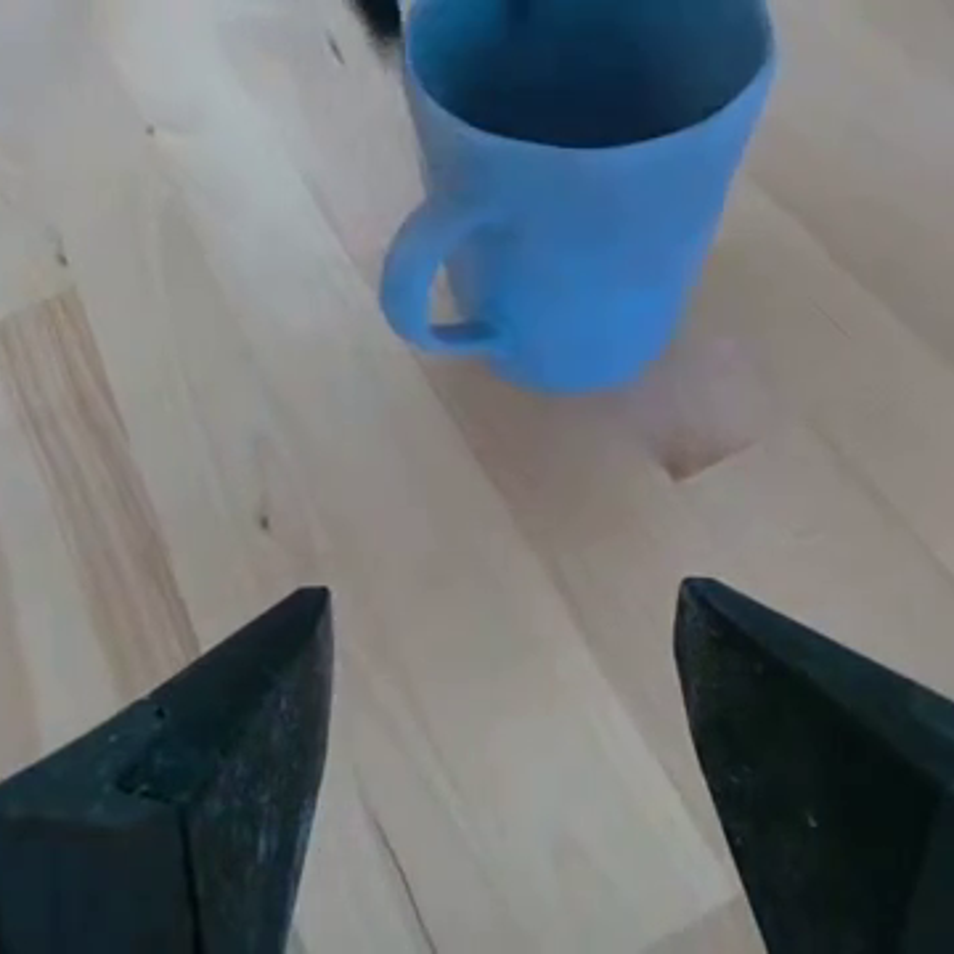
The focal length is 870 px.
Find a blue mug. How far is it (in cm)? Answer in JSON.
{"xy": [581, 96], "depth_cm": 24.1}
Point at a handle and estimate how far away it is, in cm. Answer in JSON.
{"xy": [441, 223], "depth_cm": 20.3}
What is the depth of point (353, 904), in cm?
20.0
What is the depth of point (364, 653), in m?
0.232
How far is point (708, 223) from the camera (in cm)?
22.1
